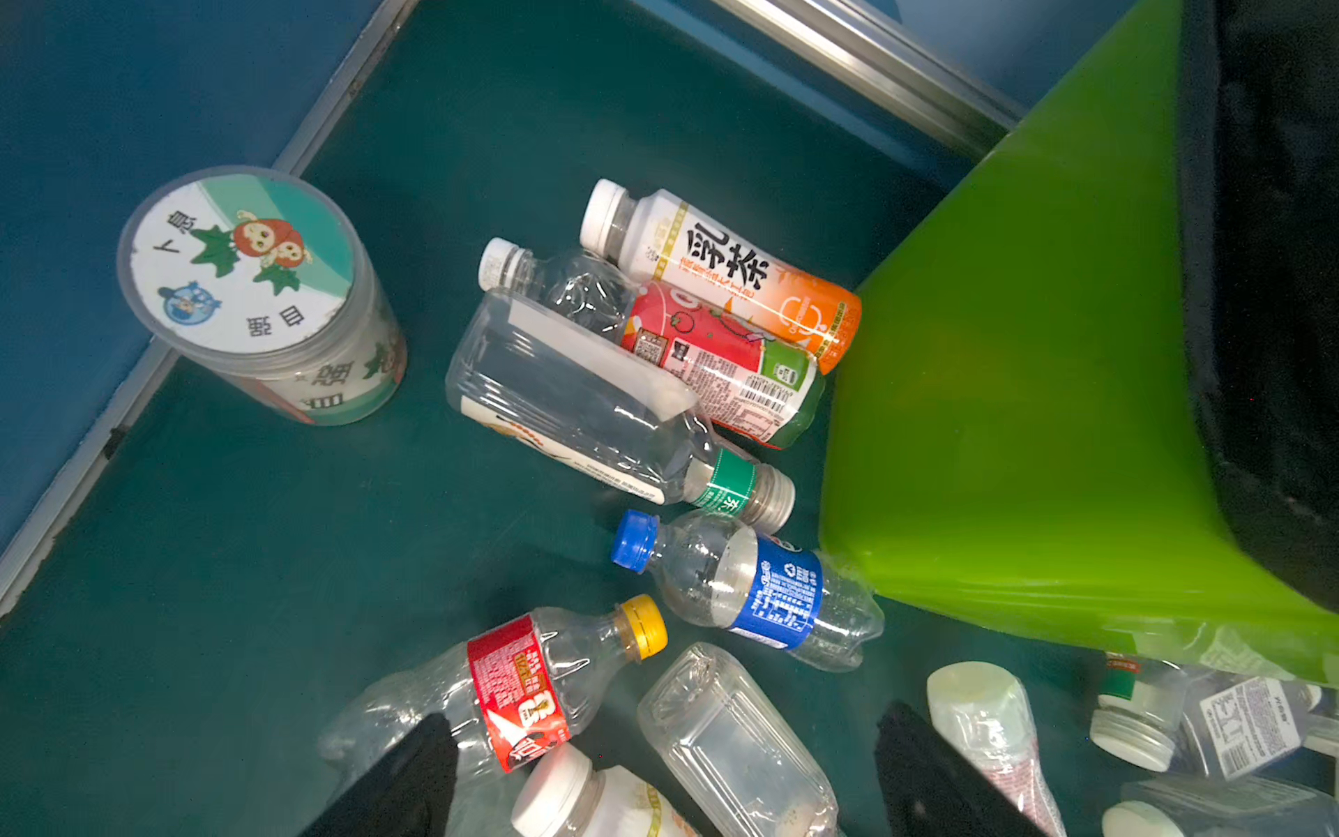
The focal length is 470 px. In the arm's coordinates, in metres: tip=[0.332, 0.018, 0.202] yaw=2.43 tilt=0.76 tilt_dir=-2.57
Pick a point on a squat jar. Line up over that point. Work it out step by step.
Squat jar: at (260, 290)
Going straight down, the gripper lands at: (578, 646)
Gap right in the image ≈ -0.136 m
Gap up in the image ≈ 0.135 m
Image right, in the arm's axes = (cos(yaw), sin(yaw)) = (cos(2.43), sin(2.43)) = (-0.757, 0.653)
Image up, in the arm's axes = (-sin(yaw), cos(yaw)) = (-0.653, -0.757)
Move = gap right × image right + gap up × image up = -0.136 × (-0.757, 0.653) + 0.135 × (-0.653, -0.757) = (0.015, -0.191) m
Goal = tip + move = (0.332, 0.018) + (0.015, -0.191) = (0.347, -0.173) m
Distance to move = √(0.015² + (-0.191)²) = 0.192 m
Lined up before moving (within 0.02 m)? 0.192 ≥ 0.02, so no
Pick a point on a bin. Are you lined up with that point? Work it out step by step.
Bin: at (1015, 405)
Going straight down, the gripper lands at: (578, 646)
Gap right in the image ≈ 0.171 m
Gap up in the image ≈ 0.094 m
Image right, in the arm's axes = (cos(yaw), sin(yaw)) = (cos(2.43), sin(2.43)) = (-0.757, 0.653)
Image up, in the arm's axes = (-sin(yaw), cos(yaw)) = (-0.653, -0.757)
Move = gap right × image right + gap up × image up = 0.171 × (-0.757, 0.653) + 0.094 × (-0.653, -0.757) = (-0.191, 0.041) m
Goal = tip + move = (0.332, 0.018) + (-0.191, 0.041) = (0.141, 0.059) m
Distance to move = √((-0.191)² + 0.041²) = 0.195 m
Lined up (within 0.02 m)? 0.195 ≥ 0.02, so no
